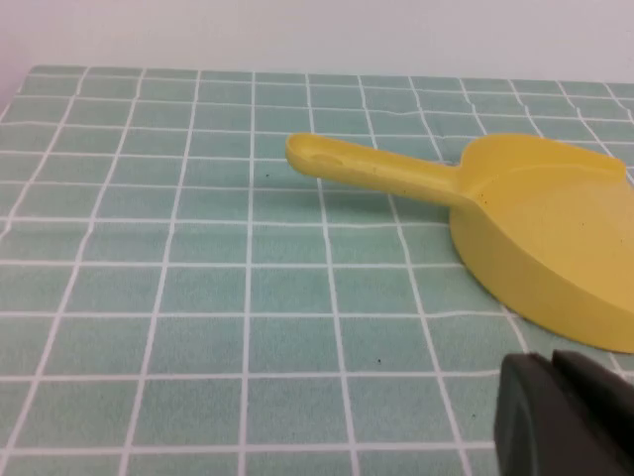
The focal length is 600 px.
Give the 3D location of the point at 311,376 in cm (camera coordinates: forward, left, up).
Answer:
(30.0, 0.1, -6.5)

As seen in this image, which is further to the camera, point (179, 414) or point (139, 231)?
point (139, 231)

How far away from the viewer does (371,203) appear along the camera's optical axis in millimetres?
415

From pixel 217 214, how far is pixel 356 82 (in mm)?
240

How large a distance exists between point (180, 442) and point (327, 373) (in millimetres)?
78

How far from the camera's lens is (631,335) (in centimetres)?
31.0

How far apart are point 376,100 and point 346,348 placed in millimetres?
294

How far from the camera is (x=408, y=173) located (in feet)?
1.138

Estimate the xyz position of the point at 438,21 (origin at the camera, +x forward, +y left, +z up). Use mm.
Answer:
(550, -114, 206)

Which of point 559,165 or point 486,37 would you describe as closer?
point 559,165

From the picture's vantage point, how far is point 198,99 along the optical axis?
516 mm

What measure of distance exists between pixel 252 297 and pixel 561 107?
37.5 centimetres

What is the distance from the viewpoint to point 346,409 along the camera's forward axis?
0.941 feet

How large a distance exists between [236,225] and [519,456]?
1.007 feet

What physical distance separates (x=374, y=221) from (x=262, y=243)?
7.9 centimetres

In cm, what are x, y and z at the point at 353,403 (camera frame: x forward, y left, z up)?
(28.9, -1.9, -7.6)

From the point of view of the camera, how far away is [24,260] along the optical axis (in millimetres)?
351

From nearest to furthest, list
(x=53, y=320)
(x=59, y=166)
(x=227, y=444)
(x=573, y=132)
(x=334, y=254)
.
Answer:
1. (x=227, y=444)
2. (x=53, y=320)
3. (x=334, y=254)
4. (x=59, y=166)
5. (x=573, y=132)

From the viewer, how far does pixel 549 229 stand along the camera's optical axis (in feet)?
1.319

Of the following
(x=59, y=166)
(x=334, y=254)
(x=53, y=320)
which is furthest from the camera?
(x=59, y=166)

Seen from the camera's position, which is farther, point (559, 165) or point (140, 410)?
point (559, 165)

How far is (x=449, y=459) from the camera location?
27.0cm

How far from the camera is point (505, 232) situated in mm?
324
